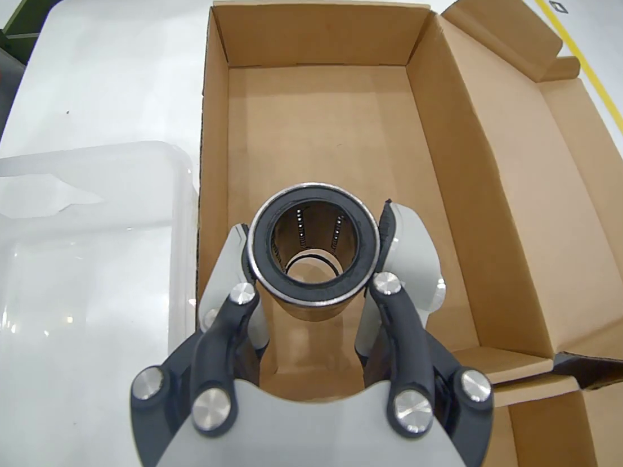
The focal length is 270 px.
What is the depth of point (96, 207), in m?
0.19
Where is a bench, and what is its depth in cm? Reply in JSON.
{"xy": [113, 51], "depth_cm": 29.3}
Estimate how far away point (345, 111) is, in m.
0.28
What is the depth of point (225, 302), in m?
0.09
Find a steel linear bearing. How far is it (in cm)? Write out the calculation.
Location: (313, 291)
Edges: (267, 200), (359, 292)
Size in the image = sqrt((359 - 267)**2 + (292 - 200)**2) = 130 px
Physical size ~ 5.2 cm
Depth = focal length * physical size / size in the image = 270 * 5.2 / 130 = 10.8 cm
